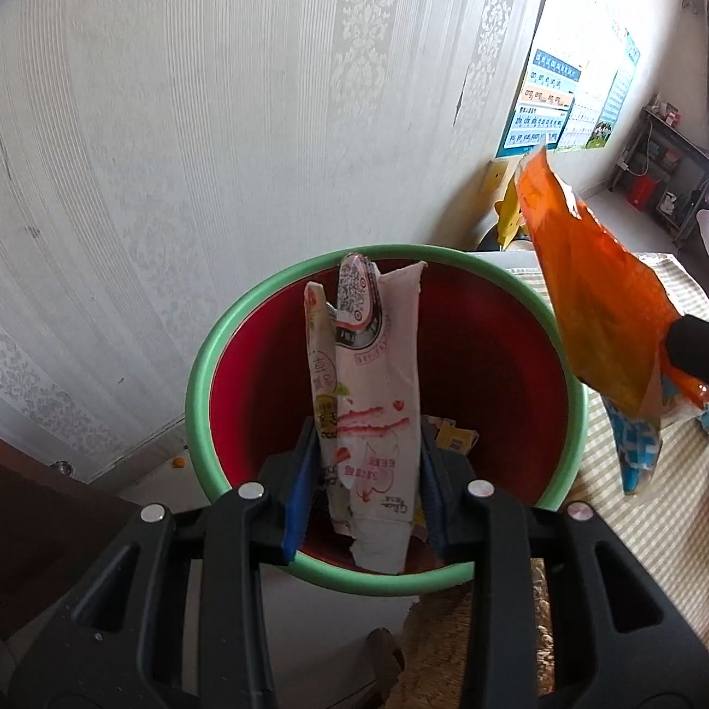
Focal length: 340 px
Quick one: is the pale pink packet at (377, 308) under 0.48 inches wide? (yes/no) no
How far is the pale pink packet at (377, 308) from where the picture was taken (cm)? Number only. 11.5
